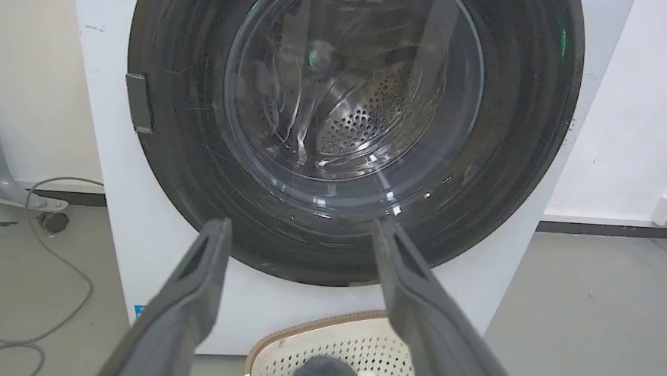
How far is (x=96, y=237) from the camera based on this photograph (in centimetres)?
92.0

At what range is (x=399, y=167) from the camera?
53.2cm

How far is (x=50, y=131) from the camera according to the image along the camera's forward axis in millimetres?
938

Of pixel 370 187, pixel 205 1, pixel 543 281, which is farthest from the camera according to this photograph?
pixel 543 281

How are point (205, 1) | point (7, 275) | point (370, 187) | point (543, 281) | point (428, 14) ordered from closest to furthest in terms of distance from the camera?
point (205, 1) → point (428, 14) → point (370, 187) → point (7, 275) → point (543, 281)

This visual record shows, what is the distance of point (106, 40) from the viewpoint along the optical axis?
38.2 cm

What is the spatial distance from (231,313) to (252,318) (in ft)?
0.116

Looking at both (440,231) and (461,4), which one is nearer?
(461,4)

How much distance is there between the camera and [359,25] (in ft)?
1.461

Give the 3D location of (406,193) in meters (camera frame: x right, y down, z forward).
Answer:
(0.100, 0.009, 0.524)

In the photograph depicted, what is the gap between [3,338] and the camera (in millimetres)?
614

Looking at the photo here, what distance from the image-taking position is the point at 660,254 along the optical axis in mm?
1190

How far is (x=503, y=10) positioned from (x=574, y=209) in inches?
40.80

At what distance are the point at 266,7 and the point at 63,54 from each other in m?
0.753

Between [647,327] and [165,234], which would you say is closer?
[165,234]

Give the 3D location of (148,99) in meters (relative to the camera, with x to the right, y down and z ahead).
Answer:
(-0.195, -0.093, 0.383)

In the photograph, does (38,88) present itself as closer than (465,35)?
No

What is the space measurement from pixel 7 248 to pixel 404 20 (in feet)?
3.357

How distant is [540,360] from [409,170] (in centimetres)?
53.7

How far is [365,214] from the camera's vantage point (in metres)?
0.520

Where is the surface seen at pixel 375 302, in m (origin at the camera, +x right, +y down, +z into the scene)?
(0.068, 0.187, 0.594)

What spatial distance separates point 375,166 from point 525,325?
1.926 ft

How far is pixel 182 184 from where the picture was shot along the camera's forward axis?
1.421ft
